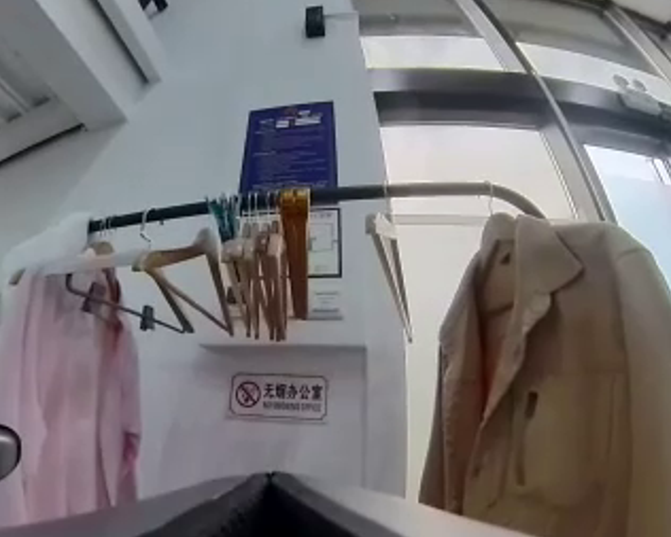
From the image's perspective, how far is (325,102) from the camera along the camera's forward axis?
3.786 feet

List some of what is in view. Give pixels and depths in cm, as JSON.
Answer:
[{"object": "no-smoking sign", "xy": [283, 395], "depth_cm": 73.9}, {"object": "rail", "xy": [413, 192], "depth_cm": 57.4}]

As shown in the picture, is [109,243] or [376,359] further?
[376,359]

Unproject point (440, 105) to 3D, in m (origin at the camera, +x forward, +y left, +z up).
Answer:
(1.696, -0.584, 0.882)

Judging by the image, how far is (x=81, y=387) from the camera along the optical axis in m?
0.380

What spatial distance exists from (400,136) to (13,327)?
1764 mm

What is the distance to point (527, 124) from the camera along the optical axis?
67.06 inches

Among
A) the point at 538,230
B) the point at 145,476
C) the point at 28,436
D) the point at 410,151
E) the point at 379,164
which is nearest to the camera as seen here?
the point at 28,436

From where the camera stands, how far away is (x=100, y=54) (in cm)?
109.1

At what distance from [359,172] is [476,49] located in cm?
196.2

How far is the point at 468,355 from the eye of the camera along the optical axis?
513mm

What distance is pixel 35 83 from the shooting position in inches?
48.93

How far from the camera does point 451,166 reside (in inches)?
62.45

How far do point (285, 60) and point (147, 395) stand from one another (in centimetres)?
143.8

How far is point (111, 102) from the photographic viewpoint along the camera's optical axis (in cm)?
118.7

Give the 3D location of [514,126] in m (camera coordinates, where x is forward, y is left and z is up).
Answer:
(1.708, -1.011, 0.799)

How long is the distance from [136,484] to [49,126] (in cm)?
184.4

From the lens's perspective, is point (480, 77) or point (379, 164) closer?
point (379, 164)
